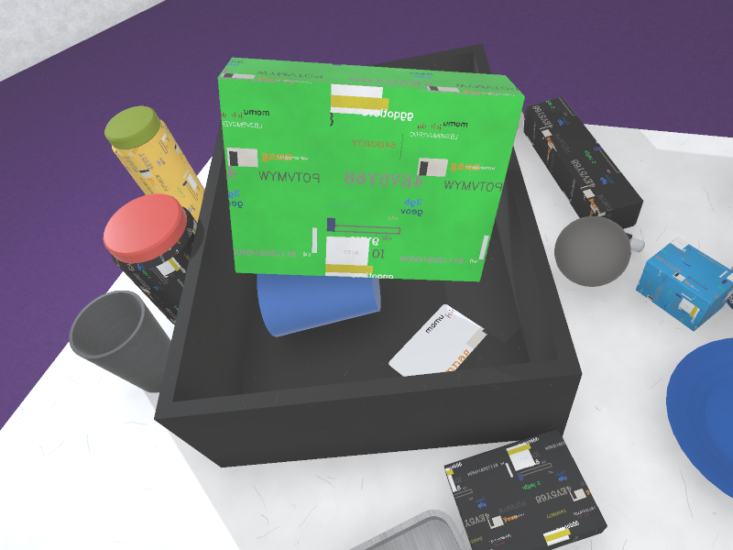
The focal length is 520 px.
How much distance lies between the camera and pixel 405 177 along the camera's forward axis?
409 millimetres

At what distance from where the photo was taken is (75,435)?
0.522 m

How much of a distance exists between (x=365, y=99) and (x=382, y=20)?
2.403m

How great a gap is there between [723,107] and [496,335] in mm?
1765

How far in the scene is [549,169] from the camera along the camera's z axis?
0.606 metres

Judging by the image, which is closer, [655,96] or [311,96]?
[311,96]

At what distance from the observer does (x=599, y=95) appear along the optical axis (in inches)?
74.90

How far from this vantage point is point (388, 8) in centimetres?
256.5

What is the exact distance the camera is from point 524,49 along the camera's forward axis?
7.077ft

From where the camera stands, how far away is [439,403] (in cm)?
37.1

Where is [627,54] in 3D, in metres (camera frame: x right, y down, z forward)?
(1.004, -0.849, 2.010)

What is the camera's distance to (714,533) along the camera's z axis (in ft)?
1.227

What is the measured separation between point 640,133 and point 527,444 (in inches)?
16.36

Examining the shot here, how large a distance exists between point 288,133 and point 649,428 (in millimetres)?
370

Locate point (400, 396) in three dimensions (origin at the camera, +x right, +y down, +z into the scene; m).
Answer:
(0.024, 0.083, 0.359)

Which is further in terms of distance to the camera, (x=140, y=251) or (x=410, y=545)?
(x=140, y=251)

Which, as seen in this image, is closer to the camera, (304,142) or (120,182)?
(304,142)

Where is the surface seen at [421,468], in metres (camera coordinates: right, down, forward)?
(0.047, 0.163, 0.439)

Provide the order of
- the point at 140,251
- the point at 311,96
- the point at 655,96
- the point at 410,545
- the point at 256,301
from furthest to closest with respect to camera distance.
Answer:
1. the point at 655,96
2. the point at 256,301
3. the point at 140,251
4. the point at 410,545
5. the point at 311,96

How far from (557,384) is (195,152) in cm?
208.6

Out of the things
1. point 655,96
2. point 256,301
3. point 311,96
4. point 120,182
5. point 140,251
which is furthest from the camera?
point 120,182

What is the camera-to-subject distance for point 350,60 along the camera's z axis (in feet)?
7.738

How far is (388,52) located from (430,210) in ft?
6.985
